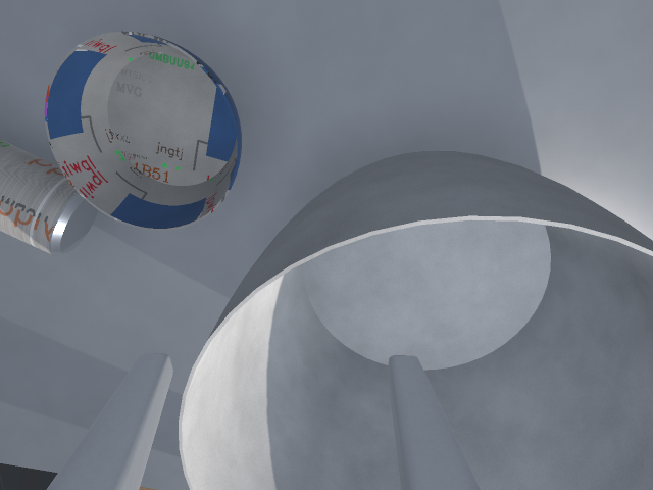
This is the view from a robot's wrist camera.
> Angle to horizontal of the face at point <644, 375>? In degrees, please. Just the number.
82
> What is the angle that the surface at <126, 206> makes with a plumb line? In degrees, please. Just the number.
13
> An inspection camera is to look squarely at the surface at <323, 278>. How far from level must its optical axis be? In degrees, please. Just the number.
90
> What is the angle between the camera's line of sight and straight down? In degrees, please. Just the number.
26
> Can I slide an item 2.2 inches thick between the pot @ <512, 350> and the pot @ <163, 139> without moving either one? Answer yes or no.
no
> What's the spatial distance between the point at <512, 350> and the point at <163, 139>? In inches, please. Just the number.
11.1
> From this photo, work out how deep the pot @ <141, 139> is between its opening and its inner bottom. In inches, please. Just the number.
1.7
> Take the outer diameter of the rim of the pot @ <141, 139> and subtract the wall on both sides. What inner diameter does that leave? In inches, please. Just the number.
4.3
